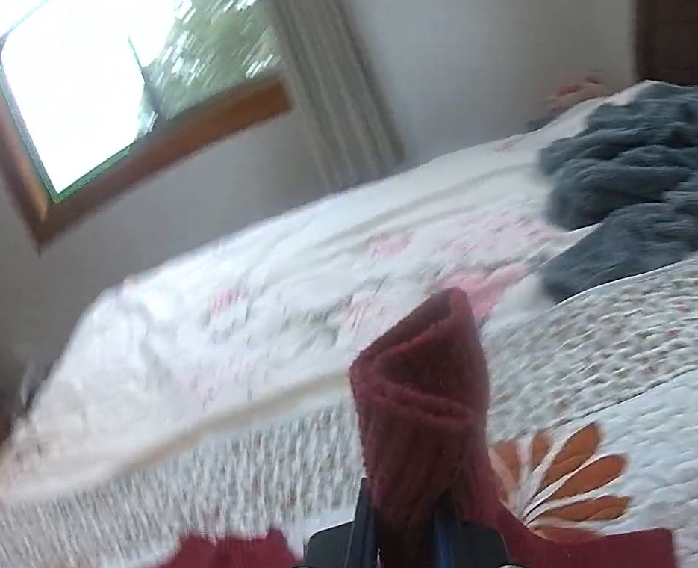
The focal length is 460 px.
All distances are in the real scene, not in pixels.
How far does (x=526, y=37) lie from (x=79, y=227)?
2042 millimetres

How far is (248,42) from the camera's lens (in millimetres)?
1657

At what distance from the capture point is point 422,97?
1612 mm

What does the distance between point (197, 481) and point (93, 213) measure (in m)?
1.765

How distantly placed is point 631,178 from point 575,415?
47.9 cm

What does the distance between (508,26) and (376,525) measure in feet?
6.124

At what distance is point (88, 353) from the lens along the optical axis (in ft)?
3.526

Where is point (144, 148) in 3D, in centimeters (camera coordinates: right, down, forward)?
(-86.6, -60.2, 176.2)

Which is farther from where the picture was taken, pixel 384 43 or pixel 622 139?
pixel 384 43

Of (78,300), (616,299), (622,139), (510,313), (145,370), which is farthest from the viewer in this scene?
(78,300)

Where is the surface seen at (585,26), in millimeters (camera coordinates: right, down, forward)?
(898, -1112, 1491)

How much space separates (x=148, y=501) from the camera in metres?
0.504

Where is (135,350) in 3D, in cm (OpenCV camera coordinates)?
(-48.5, 13.0, 95.4)

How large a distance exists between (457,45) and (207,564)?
1742mm

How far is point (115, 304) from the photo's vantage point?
1277 mm

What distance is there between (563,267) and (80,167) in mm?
2077

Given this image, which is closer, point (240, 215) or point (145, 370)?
point (145, 370)

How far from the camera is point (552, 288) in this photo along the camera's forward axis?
1.767 ft

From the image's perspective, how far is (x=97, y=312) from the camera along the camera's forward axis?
4.285 ft

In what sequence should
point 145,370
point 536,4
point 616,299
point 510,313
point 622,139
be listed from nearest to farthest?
point 616,299 < point 510,313 < point 622,139 < point 145,370 < point 536,4

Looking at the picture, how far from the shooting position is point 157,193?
182.9 cm

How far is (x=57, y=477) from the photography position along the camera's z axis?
638mm

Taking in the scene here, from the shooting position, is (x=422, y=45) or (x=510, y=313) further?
(x=422, y=45)
